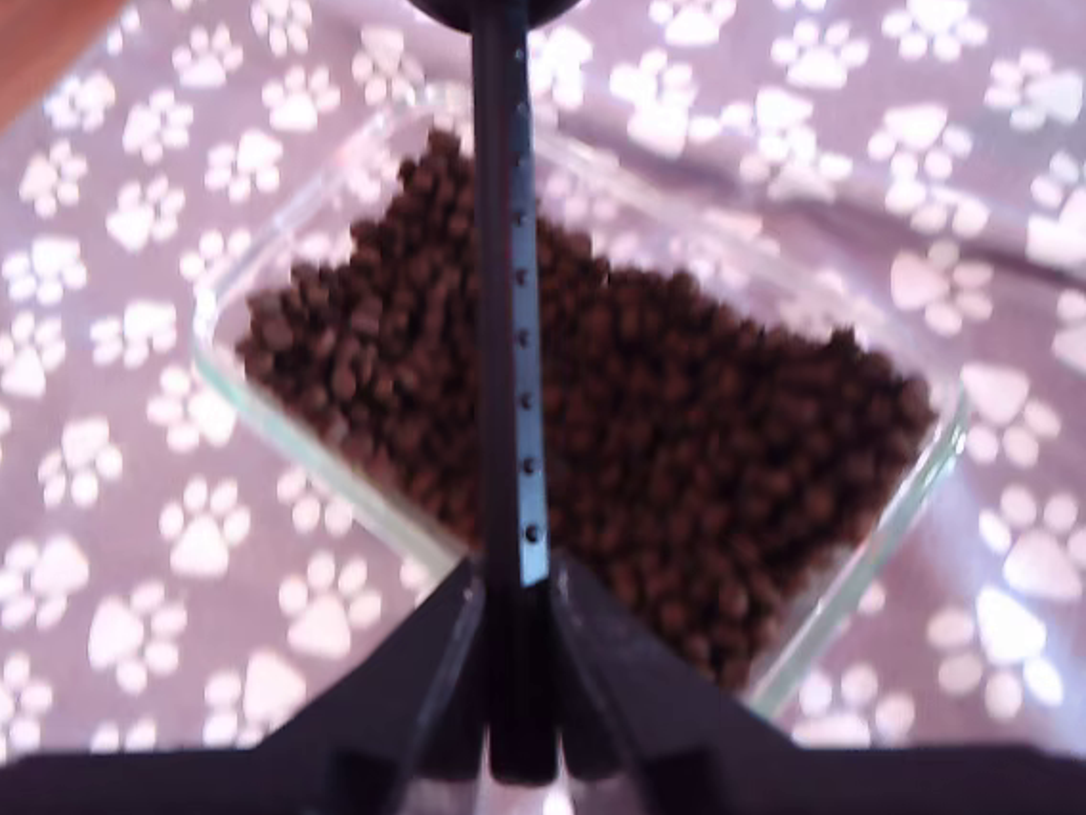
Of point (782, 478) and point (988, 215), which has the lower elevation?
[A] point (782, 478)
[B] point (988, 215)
B
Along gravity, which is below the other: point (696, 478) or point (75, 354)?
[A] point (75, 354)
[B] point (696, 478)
A
